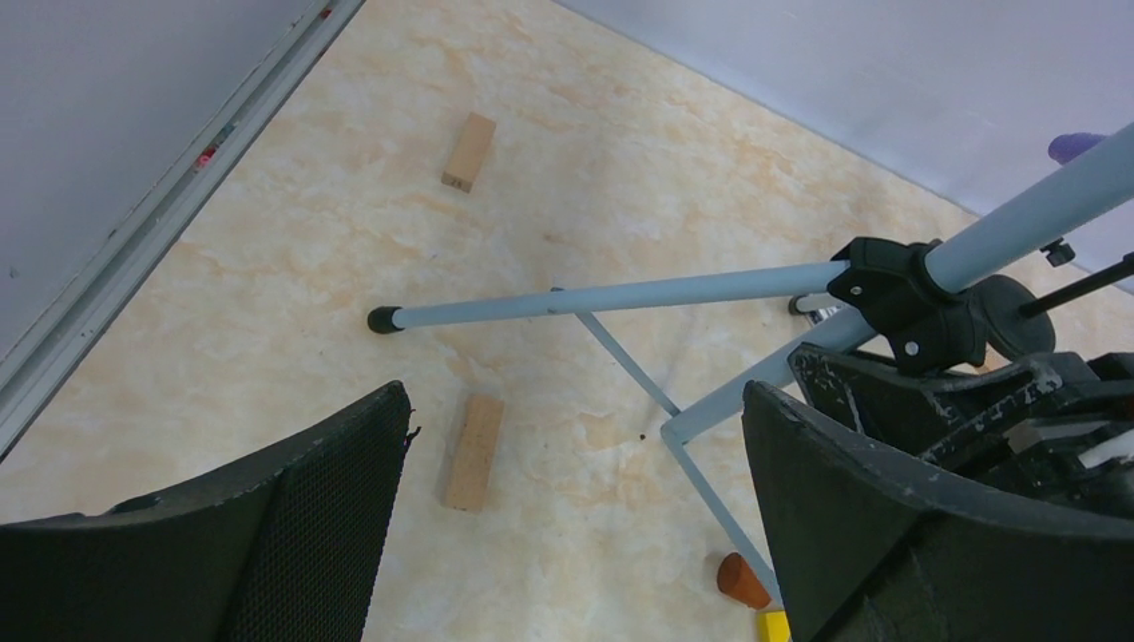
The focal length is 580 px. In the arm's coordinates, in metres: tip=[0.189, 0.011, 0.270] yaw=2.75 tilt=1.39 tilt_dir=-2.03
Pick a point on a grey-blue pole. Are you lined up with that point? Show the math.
Grey-blue pole: pixel (797, 280)
Spot straight below the gripper: (440, 541)
Error right in the image: about 0.111 m
Error up in the image: about 0.078 m
Image right, in the arm's axes = (cos(yaw), sin(yaw)) = (cos(2.75), sin(2.75)) = (-0.924, 0.382)
Image up, in the arm's axes = (-sin(yaw), cos(yaw)) = (-0.382, -0.924)
Move = error right * image right + error up * image up = 0.111 * (-0.924, 0.382) + 0.078 * (-0.382, -0.924) = (-0.132, -0.030) m
Target = tip + move = (0.189, 0.011) + (-0.132, -0.030) = (0.057, -0.019) m
Distance to move = sqrt((-0.132)^2 + (-0.030)^2) = 0.135 m
Lined up (within 0.02 m)? 0.135 >= 0.02, so no
